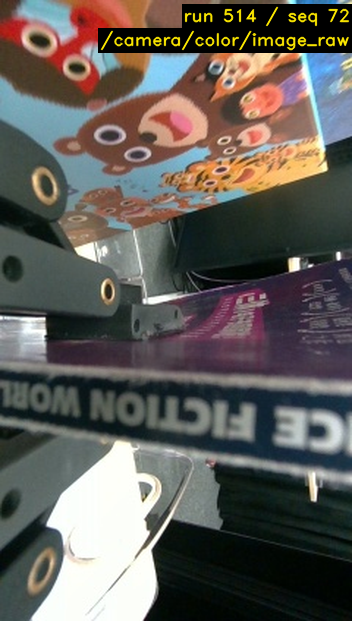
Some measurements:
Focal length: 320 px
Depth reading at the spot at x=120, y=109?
Roughly 130 millimetres
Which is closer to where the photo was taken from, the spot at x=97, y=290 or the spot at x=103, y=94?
The spot at x=97, y=290
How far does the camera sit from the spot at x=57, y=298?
Roughly 61 millimetres
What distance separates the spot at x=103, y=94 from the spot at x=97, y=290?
Roughly 92 millimetres
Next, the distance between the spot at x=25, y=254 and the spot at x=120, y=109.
Roughly 106 millimetres
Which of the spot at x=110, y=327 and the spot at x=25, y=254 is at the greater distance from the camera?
The spot at x=110, y=327
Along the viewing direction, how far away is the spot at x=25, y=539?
Roughly 59 millimetres
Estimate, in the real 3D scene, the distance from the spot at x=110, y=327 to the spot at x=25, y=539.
Roughly 47 millimetres
